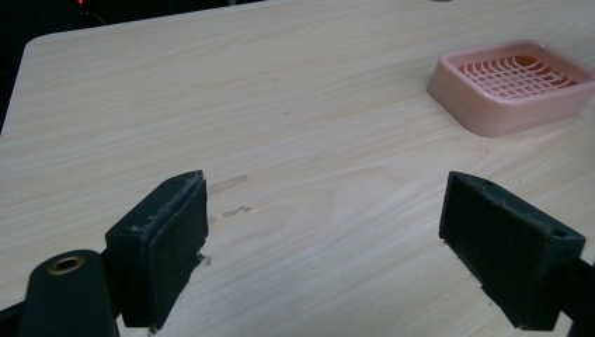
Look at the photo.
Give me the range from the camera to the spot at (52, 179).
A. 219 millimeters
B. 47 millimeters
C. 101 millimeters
A
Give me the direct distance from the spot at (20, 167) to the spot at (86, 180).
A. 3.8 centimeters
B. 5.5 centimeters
B
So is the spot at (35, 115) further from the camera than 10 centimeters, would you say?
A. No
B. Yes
B
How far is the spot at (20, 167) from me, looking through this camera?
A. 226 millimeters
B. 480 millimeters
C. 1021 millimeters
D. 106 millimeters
A
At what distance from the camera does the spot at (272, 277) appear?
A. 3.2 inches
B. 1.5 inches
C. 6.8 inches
C
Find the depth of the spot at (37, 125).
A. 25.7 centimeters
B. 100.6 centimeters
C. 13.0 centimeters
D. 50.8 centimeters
A
